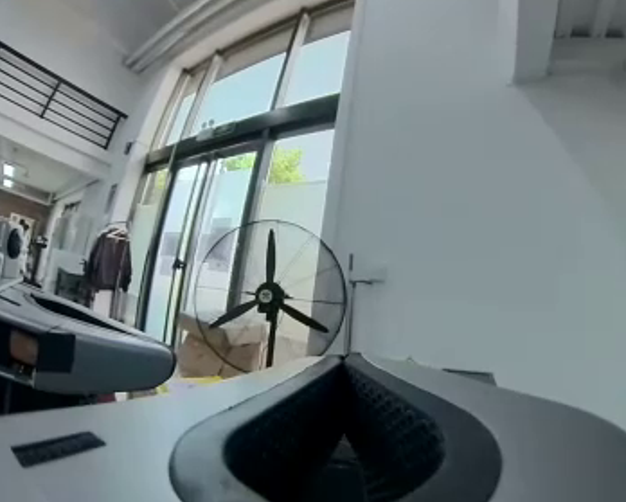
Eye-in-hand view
Quick one: depth of the spot at column 348, row 224?
a) 1.54 m
b) 2.70 m
=> a
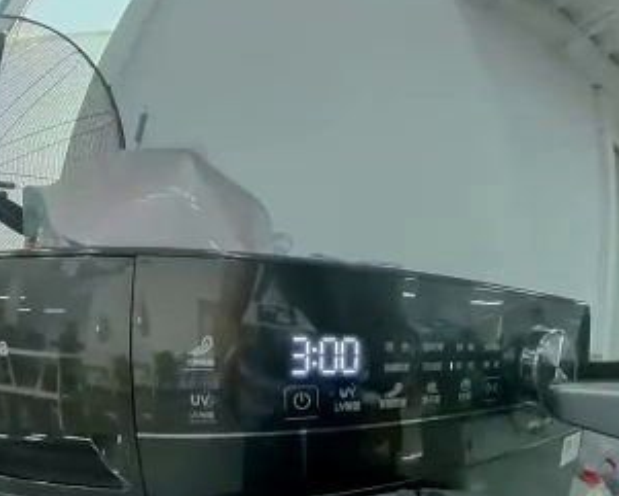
Quick one: depth of the spot at column 511, row 99?
a) 2.36 m
b) 1.22 m
=> b
